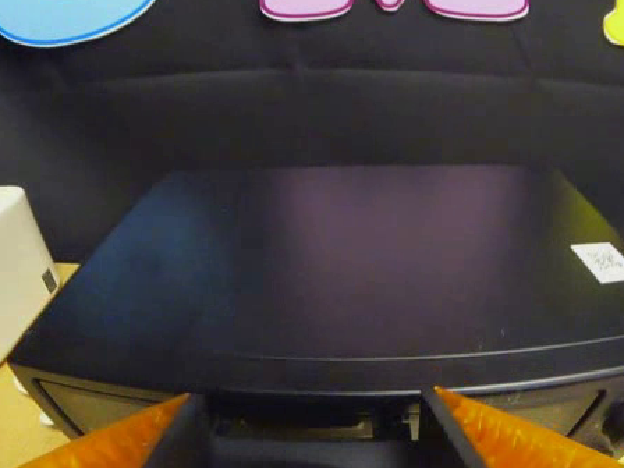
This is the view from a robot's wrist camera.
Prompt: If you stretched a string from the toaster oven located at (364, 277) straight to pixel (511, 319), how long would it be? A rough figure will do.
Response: 7 centimeters

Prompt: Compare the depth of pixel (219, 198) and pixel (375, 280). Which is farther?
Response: pixel (219, 198)

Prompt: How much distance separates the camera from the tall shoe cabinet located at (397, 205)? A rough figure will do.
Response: not visible

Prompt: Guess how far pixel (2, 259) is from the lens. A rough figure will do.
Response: 40 centimeters

